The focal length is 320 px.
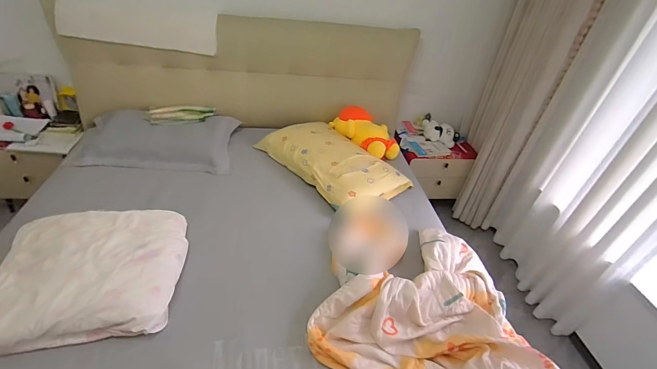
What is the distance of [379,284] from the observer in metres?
1.026

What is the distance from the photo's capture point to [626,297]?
132.6 cm

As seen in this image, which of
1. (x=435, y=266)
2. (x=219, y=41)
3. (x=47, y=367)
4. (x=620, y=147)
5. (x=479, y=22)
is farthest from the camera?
(x=479, y=22)

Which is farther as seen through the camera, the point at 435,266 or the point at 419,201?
the point at 419,201

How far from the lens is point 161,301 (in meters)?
0.957

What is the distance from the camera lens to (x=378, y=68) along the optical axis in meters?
1.899

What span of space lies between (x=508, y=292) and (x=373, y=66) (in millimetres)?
1500

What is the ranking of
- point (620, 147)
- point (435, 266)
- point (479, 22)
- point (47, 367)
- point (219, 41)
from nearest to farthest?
1. point (47, 367)
2. point (435, 266)
3. point (620, 147)
4. point (219, 41)
5. point (479, 22)

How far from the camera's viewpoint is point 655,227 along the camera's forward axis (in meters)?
1.181

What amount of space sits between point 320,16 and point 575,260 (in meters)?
1.909

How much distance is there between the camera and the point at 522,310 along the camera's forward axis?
69.91 inches

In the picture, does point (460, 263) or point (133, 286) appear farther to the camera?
point (460, 263)

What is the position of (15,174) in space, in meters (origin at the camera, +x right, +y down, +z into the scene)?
(-1.551, -0.049, 1.608)

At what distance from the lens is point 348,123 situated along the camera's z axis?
171.0 cm

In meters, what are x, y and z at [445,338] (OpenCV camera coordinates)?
(0.333, 0.440, 0.926)

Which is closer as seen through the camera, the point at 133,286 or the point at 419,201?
the point at 133,286

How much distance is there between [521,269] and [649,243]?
2.142 ft

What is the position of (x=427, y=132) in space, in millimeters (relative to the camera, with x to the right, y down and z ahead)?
(628, -330, 2051)

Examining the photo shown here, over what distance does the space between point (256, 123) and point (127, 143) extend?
69.7 cm

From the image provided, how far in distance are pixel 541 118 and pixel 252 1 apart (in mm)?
1719

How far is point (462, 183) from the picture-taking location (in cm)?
207.8

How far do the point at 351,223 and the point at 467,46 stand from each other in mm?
1476

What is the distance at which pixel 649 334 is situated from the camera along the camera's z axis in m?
1.263
